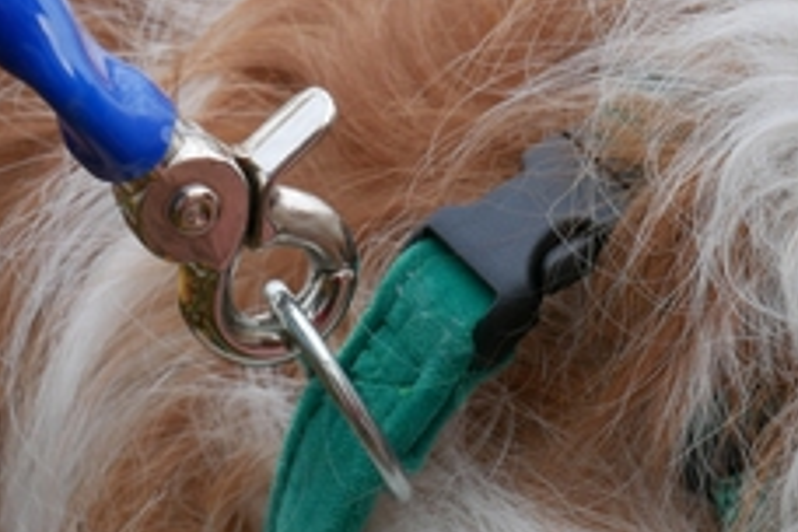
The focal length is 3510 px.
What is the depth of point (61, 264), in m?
0.650
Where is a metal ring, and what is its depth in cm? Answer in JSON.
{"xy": [337, 386], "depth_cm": 55.1}
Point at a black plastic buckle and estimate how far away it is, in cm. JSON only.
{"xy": [530, 239], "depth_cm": 55.3}
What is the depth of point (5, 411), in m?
0.658
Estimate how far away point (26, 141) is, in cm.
66.9
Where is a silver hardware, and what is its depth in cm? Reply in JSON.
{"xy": [239, 222], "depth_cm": 54.5}
